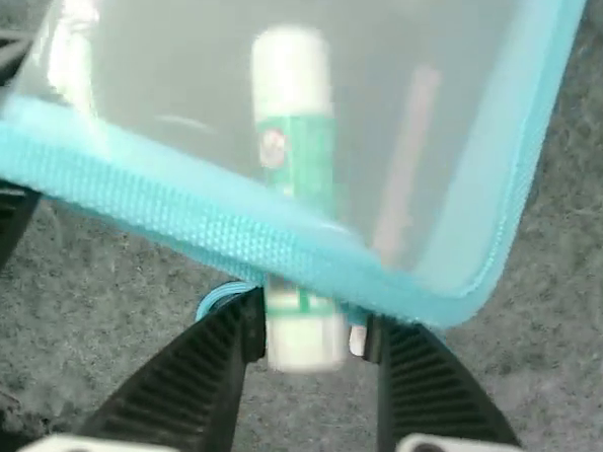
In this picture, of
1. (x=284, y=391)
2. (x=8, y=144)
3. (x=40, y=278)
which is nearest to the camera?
(x=8, y=144)

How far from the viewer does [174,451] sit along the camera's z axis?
2.92 inches

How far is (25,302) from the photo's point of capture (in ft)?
0.783

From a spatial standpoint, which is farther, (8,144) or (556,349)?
(556,349)

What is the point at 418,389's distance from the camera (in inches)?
3.62

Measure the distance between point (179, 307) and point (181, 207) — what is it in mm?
144

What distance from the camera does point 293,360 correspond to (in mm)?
119

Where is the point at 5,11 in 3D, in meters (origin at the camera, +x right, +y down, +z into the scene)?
(-0.120, -0.087, 0.187)

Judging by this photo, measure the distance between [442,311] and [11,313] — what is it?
0.741 ft

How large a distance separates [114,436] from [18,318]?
0.663ft

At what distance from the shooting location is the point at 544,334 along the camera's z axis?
0.790ft

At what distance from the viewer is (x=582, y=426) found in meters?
0.263

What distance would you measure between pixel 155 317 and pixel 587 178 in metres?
0.222

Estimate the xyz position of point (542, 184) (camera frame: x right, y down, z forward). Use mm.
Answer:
(112, -19, 211)

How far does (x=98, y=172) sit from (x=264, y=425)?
0.683 ft

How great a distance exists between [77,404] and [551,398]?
0.885 ft

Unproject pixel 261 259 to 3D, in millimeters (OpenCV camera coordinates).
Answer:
(-9, 8, 109)

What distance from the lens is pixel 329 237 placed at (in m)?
0.108

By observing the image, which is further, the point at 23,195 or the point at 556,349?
the point at 556,349

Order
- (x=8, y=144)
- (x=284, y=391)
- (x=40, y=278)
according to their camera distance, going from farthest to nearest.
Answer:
1. (x=284, y=391)
2. (x=40, y=278)
3. (x=8, y=144)

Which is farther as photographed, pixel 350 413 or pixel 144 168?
pixel 350 413

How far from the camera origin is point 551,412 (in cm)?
25.9

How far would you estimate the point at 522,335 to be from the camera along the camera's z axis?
0.241 m
